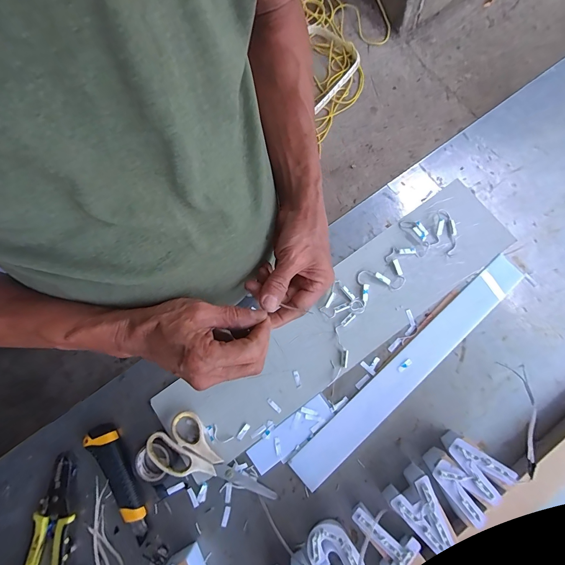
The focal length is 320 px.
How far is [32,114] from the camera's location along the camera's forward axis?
0.163m

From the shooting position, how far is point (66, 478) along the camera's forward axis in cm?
45.2

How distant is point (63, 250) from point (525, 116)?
0.735 metres

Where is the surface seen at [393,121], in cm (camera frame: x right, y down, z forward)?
(50.6, -73.5, 146.6)

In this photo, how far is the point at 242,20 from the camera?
0.224 m

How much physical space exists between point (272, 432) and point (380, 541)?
0.595 ft

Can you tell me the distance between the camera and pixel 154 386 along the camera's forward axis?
489 millimetres

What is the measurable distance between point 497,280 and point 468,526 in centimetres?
34.4

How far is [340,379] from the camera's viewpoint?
47.8 centimetres

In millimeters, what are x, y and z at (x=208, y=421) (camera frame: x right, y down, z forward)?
(-107, 202, 467)

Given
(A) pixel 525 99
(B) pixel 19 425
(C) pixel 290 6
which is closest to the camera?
(C) pixel 290 6

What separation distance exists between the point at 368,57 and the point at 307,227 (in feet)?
5.377

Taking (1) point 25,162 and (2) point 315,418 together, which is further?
(2) point 315,418

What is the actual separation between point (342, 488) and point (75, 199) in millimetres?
473

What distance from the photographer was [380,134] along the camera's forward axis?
1.463m

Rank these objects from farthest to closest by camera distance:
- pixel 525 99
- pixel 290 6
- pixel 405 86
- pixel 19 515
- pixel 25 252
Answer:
pixel 405 86, pixel 525 99, pixel 19 515, pixel 290 6, pixel 25 252

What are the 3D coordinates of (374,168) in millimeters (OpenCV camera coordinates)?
(399, -495, 1389)

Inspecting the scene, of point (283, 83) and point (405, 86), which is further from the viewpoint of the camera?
point (405, 86)

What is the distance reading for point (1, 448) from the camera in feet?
3.698

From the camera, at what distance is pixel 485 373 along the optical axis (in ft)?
1.565

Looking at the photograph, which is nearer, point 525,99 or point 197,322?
point 197,322

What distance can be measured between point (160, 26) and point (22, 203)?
0.134 m

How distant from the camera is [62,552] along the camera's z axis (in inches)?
16.69
